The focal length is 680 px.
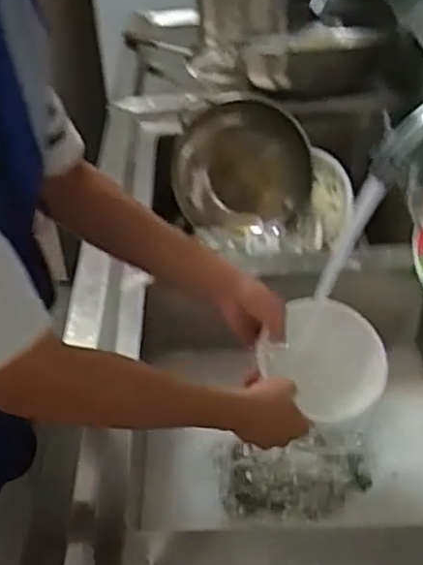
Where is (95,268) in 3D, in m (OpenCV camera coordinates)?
(-0.155, -0.017, 0.908)

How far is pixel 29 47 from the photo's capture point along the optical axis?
66.2 cm

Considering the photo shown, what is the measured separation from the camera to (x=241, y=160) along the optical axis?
51.47 inches

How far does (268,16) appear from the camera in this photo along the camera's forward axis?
146.9 centimetres

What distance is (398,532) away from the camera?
61.5 cm

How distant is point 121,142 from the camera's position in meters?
1.394

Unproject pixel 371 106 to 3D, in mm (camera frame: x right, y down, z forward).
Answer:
(283, -310, 1258)

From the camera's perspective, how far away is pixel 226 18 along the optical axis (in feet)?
5.076

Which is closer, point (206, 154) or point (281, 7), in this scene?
point (206, 154)

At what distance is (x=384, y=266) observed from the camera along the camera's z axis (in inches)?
37.01

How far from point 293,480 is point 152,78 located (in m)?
1.066

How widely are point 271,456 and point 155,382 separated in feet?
1.232

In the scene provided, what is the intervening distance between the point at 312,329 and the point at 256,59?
2.295 ft

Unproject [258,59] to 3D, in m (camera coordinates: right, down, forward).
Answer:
(0.086, -0.405, 1.302)

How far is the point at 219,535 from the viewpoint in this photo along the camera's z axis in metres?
0.621

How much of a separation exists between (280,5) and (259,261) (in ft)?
2.353

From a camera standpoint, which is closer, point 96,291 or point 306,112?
point 96,291

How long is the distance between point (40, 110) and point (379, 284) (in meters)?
0.519

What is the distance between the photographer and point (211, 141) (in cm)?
126.6

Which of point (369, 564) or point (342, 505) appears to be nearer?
point (369, 564)

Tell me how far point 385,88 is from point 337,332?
620mm

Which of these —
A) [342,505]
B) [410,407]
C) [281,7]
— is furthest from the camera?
[281,7]

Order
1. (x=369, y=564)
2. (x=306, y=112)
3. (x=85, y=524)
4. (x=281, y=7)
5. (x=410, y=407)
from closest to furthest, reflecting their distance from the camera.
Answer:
(x=369, y=564) < (x=85, y=524) < (x=410, y=407) < (x=306, y=112) < (x=281, y=7)
